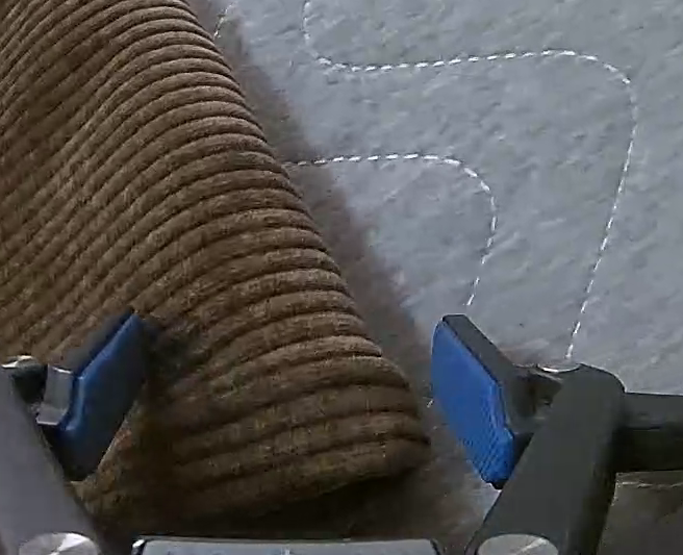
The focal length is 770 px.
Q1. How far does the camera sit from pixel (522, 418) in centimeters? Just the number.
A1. 9.8

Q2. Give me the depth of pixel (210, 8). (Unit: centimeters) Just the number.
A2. 27.7

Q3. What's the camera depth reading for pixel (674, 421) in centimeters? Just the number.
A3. 9.1

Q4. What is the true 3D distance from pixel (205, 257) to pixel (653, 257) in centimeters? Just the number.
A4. 11.7

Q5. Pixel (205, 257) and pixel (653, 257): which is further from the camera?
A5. pixel (653, 257)

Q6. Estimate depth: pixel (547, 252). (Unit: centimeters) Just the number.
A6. 20.9

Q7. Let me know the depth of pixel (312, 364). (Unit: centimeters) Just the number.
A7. 14.9

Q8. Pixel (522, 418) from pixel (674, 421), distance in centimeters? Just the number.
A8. 1.9

